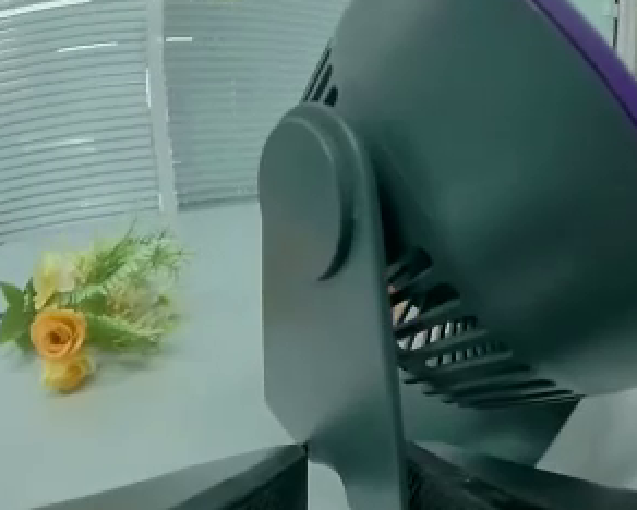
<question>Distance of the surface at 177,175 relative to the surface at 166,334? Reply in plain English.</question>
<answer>Measured point to point, the surface at 166,334 and the surface at 177,175 are 0.538 meters apart.</answer>
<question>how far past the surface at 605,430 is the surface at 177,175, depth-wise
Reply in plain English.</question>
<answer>The range offset of the surface at 177,175 beyond the surface at 605,430 is 0.571 meters.</answer>
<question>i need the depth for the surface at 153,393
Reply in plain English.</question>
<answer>Measured from the camera, the surface at 153,393 is 0.222 meters away.</answer>
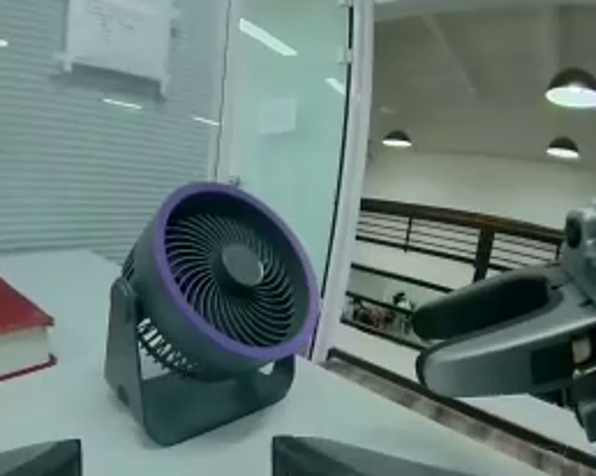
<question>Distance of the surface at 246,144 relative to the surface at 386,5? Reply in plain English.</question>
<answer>Measured point to point, the surface at 386,5 and the surface at 246,144 are 1.246 meters apart.</answer>
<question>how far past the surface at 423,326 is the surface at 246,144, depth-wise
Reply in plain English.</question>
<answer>The range offset of the surface at 246,144 beyond the surface at 423,326 is 2.091 meters.</answer>
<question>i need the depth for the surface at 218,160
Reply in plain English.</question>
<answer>Measured from the camera, the surface at 218,160 is 1.234 meters away.</answer>
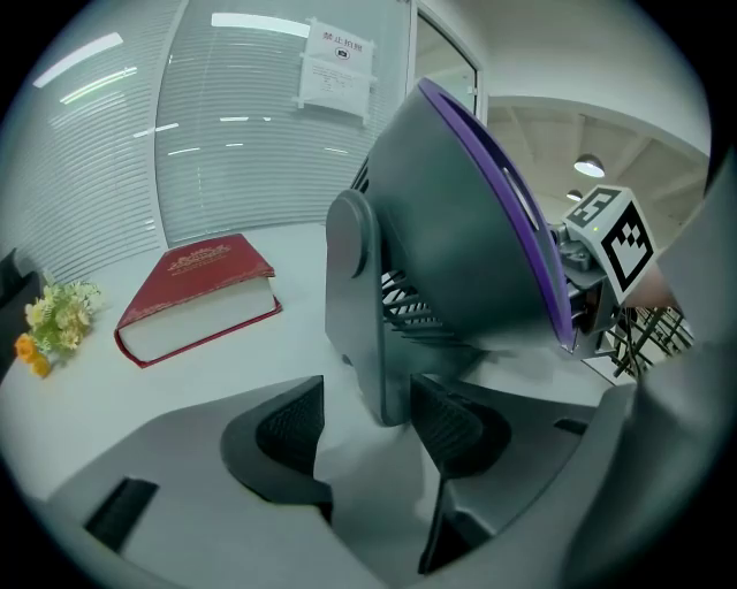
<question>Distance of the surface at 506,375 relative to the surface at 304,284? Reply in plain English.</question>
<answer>Measured point to point, the surface at 304,284 and the surface at 506,375 are 0.268 meters apart.</answer>
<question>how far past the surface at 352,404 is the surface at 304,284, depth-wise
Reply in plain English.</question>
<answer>The range offset of the surface at 304,284 beyond the surface at 352,404 is 0.138 meters.</answer>
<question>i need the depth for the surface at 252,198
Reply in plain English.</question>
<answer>Measured from the camera, the surface at 252,198 is 0.543 meters away.</answer>
